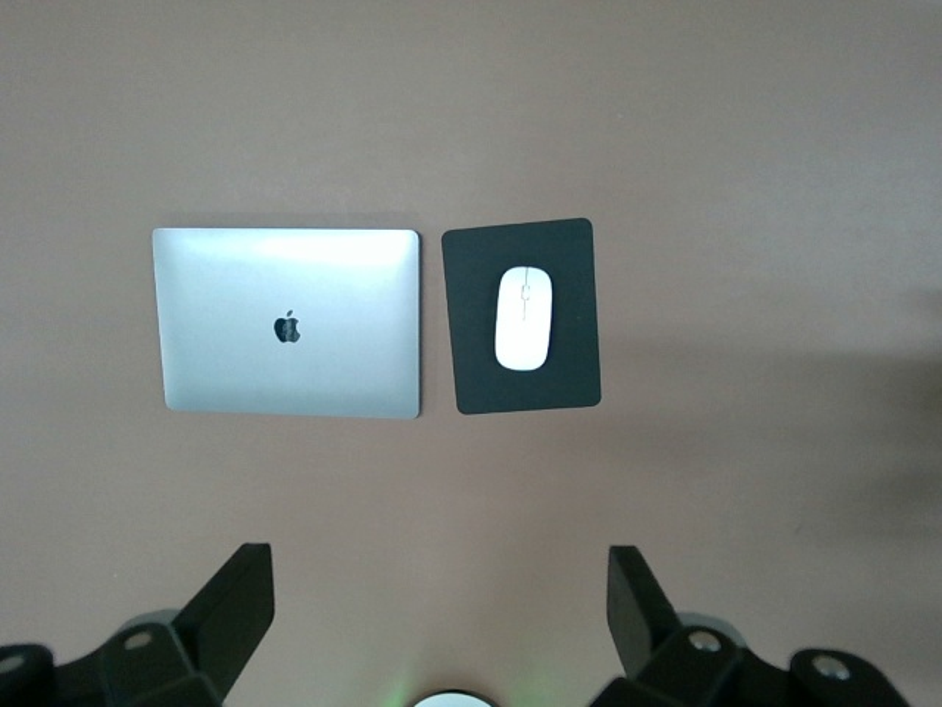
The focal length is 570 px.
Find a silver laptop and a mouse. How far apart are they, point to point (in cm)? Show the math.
Silver laptop: at (286, 320), depth ≈ 64.7 cm
Mouse: at (524, 298), depth ≈ 61.6 cm
Gap across the image ≈ 26.9 cm
Depth gap = 64.7 − 61.6 = 3.1 cm
Straight-line distance = √(gap across the image² + depth gap²) = √(26.9² + 3.1²) = 27.1 cm
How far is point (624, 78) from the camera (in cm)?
58.9
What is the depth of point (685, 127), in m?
0.593
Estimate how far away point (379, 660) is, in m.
0.724
